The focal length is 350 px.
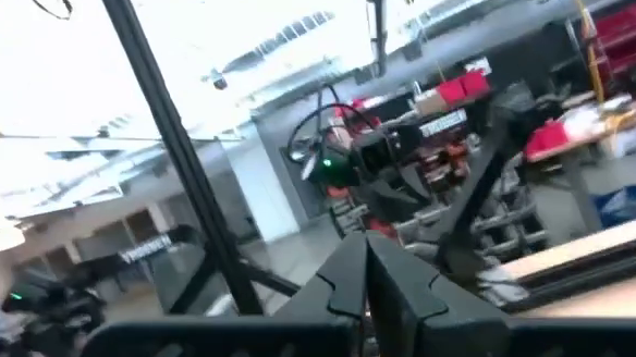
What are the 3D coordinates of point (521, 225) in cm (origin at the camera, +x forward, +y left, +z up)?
(200.6, -118.8, -27.7)

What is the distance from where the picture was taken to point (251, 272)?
2.032 feet

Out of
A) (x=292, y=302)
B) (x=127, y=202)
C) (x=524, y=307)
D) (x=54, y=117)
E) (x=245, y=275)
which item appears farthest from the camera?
(x=127, y=202)

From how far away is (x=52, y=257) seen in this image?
4.59 m

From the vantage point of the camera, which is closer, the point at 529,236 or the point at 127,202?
the point at 529,236

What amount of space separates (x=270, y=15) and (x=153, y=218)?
2.97 meters

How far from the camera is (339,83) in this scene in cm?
471.6

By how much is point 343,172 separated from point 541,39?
15.998 ft

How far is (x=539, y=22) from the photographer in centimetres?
435.7

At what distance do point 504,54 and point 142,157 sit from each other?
4.87 m

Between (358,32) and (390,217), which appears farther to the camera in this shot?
(358,32)

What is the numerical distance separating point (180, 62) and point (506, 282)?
4239 mm

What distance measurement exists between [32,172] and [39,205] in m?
0.42

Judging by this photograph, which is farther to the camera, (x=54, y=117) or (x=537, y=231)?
(x=54, y=117)

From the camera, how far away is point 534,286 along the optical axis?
559 mm

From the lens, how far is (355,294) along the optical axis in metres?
0.07

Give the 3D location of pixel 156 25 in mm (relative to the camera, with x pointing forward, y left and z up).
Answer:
(3603, 1629, 1543)

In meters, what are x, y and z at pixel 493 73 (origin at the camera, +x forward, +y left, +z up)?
(4.407, -2.238, 1.336)

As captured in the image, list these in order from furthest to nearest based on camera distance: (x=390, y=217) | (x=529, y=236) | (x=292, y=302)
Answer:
(x=529, y=236) → (x=390, y=217) → (x=292, y=302)

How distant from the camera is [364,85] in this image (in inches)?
183.87

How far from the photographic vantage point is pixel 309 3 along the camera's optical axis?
154.65 inches

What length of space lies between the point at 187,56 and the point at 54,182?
246.1 centimetres

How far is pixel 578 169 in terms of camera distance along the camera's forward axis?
7.304ft
